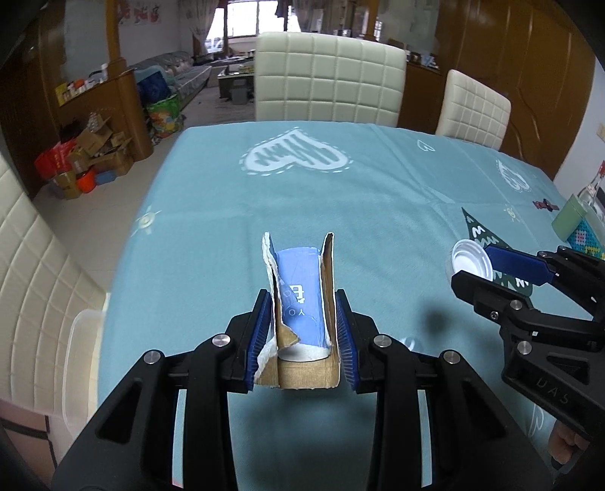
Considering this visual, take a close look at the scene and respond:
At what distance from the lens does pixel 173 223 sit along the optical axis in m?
0.239

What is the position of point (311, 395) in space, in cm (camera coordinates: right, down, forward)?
(0.7, 11.3, 14.5)

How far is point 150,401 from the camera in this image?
42mm

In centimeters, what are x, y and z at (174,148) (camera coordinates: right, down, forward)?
(-23.2, -17.1, 35.4)

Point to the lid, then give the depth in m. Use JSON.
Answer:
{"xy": [471, 261], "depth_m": 0.132}

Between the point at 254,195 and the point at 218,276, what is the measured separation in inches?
4.56

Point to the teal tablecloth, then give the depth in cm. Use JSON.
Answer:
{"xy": [340, 196], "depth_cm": 28.2}

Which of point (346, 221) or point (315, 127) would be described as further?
point (315, 127)

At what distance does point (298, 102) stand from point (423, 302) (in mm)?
528

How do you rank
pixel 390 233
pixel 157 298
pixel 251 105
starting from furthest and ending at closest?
pixel 251 105
pixel 390 233
pixel 157 298

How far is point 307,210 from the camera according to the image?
0.864 feet

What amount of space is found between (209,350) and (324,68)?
0.608 metres

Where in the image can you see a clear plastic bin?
(85, 363)

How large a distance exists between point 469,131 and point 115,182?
237.4cm

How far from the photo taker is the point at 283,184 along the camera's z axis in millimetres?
291

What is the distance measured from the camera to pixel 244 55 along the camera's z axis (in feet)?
13.126

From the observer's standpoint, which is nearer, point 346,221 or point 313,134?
point 346,221

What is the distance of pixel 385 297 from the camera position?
0.657ft

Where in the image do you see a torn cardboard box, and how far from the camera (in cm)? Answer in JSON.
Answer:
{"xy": [303, 321], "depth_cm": 10.3}

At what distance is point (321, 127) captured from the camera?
418 mm

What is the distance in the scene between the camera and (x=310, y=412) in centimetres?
13.6
